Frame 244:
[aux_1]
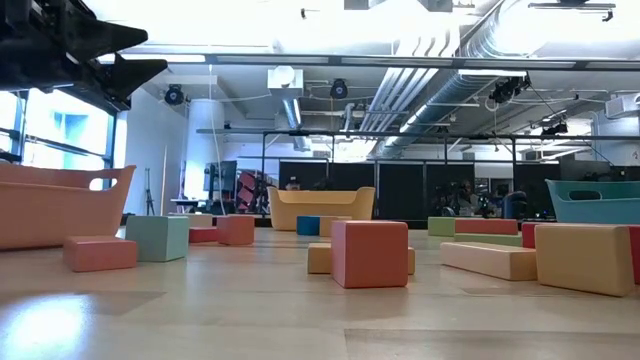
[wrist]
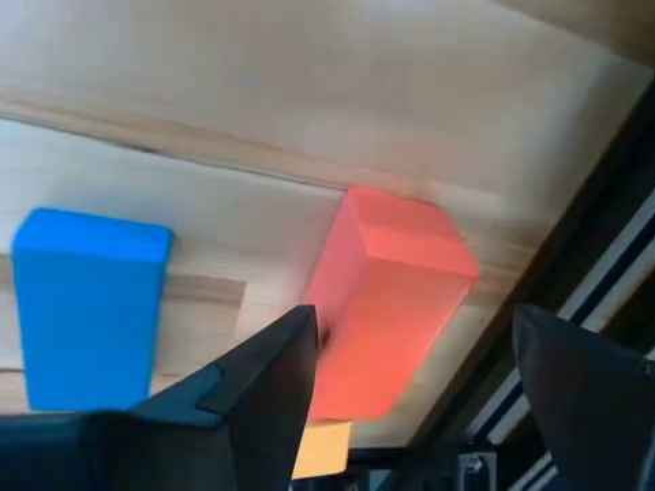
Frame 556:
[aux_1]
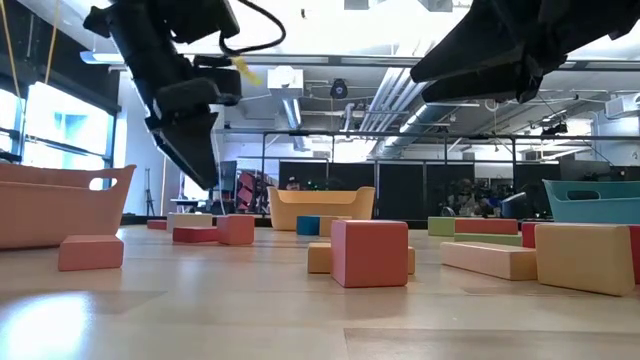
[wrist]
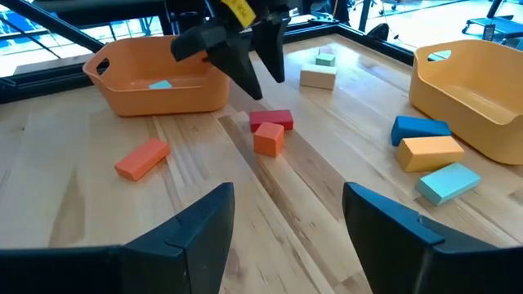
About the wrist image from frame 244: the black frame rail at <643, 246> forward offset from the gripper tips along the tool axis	2.1 cm
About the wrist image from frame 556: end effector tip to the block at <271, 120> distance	26.5 cm
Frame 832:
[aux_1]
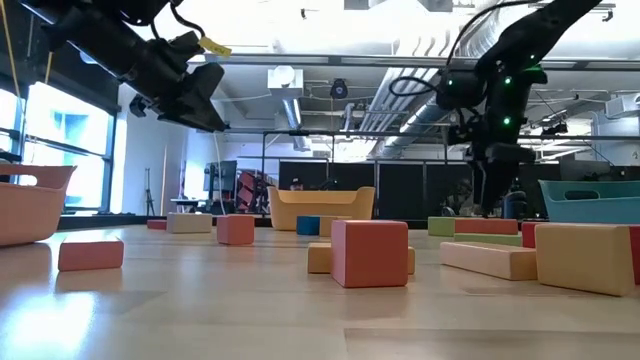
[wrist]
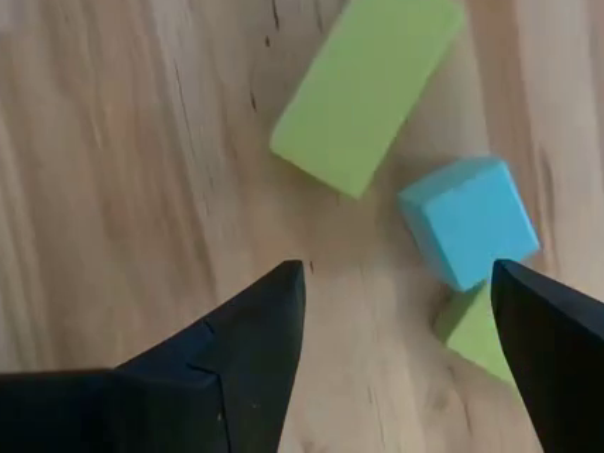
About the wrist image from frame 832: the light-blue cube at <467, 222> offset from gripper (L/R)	2.0 cm right
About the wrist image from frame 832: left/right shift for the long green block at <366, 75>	0.9 cm left
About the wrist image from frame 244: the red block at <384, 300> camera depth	10.2 cm
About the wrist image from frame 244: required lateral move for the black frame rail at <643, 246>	right
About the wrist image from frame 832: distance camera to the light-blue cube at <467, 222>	13.2 cm
